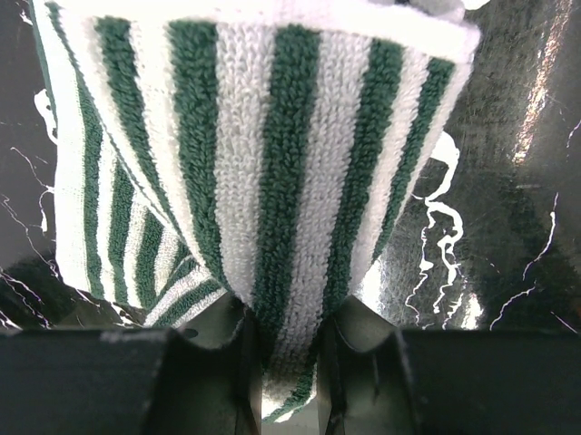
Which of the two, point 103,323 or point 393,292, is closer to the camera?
point 393,292

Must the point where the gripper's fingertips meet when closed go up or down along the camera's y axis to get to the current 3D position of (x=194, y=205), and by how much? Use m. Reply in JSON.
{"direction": "up", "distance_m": 0.023}

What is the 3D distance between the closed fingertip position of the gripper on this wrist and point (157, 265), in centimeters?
7.5

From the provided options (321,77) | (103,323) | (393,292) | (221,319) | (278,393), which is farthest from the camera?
(103,323)

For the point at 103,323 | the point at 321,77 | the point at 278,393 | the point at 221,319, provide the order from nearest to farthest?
the point at 321,77 < the point at 221,319 < the point at 278,393 < the point at 103,323

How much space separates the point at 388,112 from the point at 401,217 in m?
0.11

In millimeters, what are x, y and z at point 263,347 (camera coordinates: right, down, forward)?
(-8, 35, 98)

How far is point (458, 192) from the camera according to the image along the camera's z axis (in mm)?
162

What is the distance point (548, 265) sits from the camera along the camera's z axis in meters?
0.18

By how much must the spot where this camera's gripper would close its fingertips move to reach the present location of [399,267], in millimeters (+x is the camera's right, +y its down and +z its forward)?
(60, 6, 46)

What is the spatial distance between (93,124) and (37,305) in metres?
0.20

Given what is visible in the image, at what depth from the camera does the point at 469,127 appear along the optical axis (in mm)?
143

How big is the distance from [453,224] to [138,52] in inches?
6.12

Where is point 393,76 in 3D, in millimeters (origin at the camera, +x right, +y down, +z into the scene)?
(18, -26, 64)

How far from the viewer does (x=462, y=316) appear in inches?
8.32

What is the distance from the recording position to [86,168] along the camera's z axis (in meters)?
0.16

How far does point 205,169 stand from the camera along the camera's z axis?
0.07 meters

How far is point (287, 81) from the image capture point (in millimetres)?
61

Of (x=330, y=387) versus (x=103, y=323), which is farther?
(x=103, y=323)

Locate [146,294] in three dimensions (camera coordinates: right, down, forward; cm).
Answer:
(-8.0, 4.0, 19.2)

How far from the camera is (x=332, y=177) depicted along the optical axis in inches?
2.87

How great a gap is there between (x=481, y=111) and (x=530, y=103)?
17 millimetres

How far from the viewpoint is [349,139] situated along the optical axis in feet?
0.23

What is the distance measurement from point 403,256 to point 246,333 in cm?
12.8

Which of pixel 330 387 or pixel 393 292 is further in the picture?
pixel 393 292

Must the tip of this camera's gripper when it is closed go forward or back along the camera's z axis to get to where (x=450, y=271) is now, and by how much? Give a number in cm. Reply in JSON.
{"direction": "forward", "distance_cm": 4.2}

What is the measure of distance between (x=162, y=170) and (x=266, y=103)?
0.03 meters
